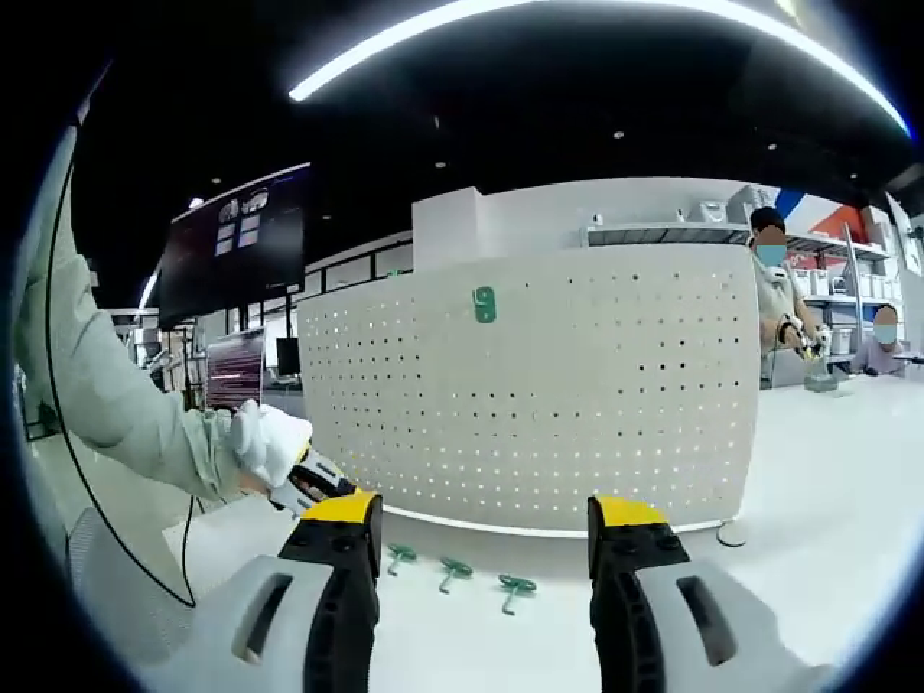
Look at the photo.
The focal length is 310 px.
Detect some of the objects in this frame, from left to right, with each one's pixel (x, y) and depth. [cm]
1. black monitor: [286, 348]; 245.2 cm
2. green metal hook: [400, 553]; 32.3 cm
3. green metal hook: [455, 568]; 29.8 cm
4. white pegboard: [503, 391]; 36.8 cm
5. green metal hook: [516, 586]; 25.6 cm
6. metal shelf: [638, 233]; 206.5 cm

